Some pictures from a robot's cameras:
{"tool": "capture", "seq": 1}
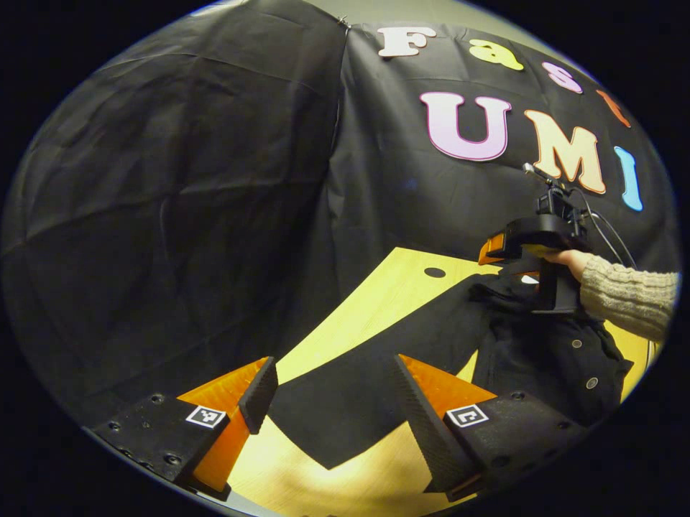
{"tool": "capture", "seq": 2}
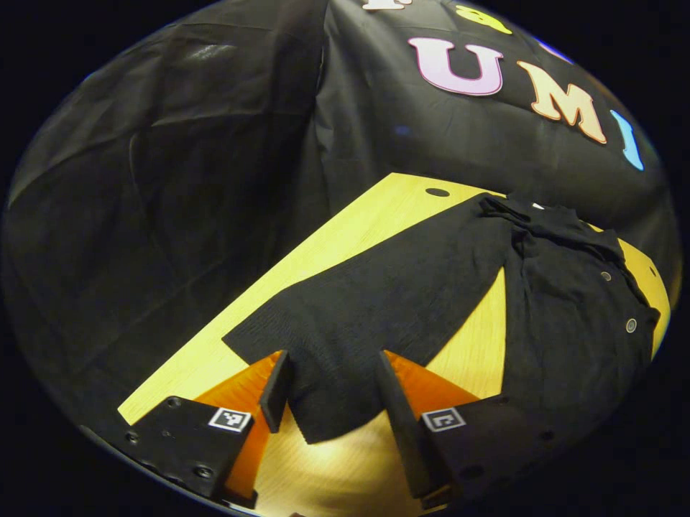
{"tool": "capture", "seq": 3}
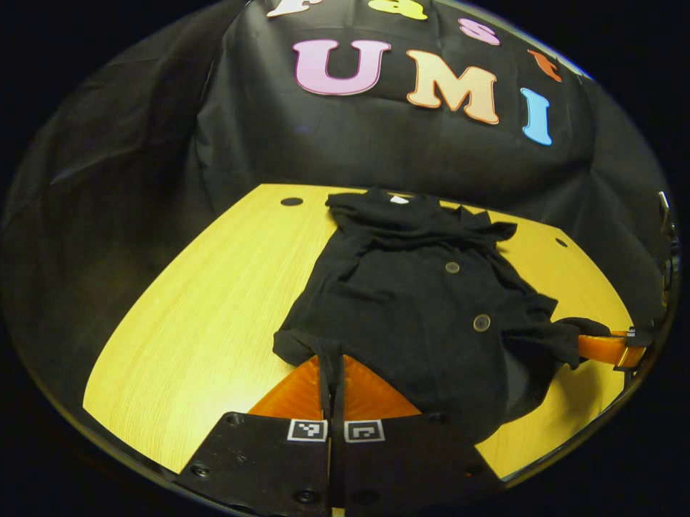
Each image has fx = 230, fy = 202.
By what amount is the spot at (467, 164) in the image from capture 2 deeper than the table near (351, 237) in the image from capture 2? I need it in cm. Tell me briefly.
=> Looks like 30.2cm.
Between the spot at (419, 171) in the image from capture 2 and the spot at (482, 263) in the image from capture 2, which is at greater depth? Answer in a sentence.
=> I think the spot at (419, 171) in the image from capture 2.
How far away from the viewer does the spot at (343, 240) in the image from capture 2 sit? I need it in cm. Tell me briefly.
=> 26.7cm.
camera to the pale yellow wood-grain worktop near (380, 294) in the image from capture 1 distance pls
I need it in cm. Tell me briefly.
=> Roughly 38.7cm from the viewpoint.
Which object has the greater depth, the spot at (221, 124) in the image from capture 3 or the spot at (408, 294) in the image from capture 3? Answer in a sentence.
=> The spot at (221, 124) in the image from capture 3 sits farther back.
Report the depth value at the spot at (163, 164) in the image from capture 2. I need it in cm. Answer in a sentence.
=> The camera is 25.8cm from the spot at (163, 164) in the image from capture 2.
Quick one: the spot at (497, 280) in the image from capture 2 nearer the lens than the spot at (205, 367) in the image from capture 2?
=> no
